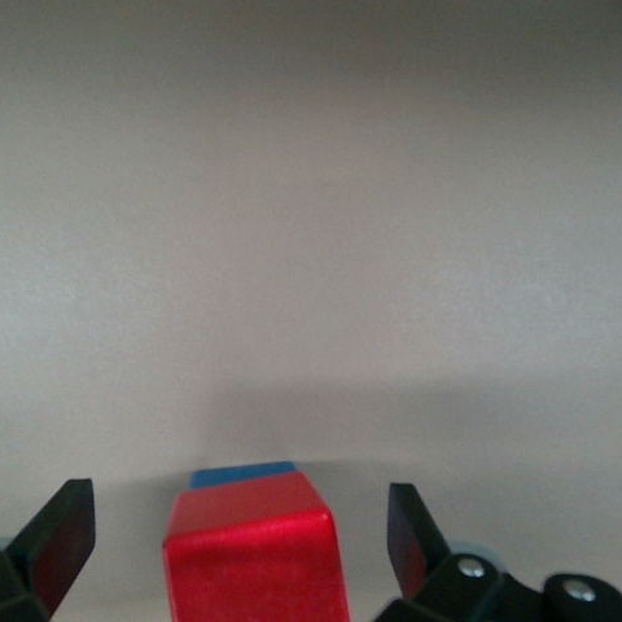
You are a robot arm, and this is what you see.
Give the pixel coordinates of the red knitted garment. no red knitted garment visible
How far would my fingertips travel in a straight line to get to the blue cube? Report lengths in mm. 61 millimeters
